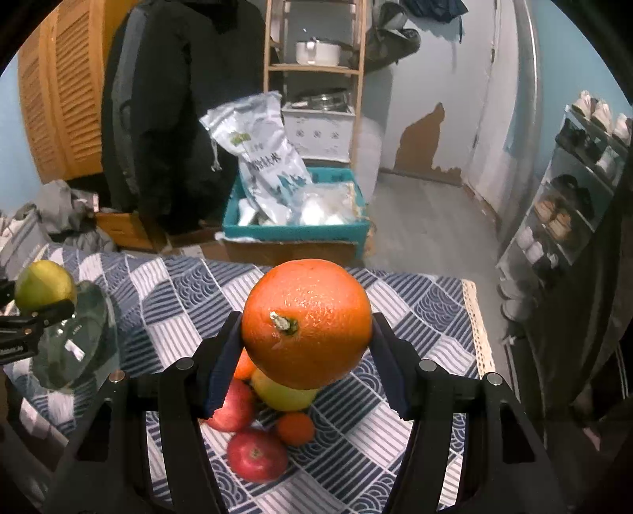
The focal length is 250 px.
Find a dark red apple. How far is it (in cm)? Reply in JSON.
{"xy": [236, 412], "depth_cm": 21.8}
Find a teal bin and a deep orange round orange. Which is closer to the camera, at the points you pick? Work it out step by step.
Teal bin: pixel (355, 233), depth ≈ 57.1 cm
Deep orange round orange: pixel (306, 320), depth ≈ 9.5 cm
Comparison: 9.5 < 57.1
Closer: deep orange round orange
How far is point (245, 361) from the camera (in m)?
0.281
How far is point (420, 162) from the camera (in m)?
1.500
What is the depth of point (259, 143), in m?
0.570
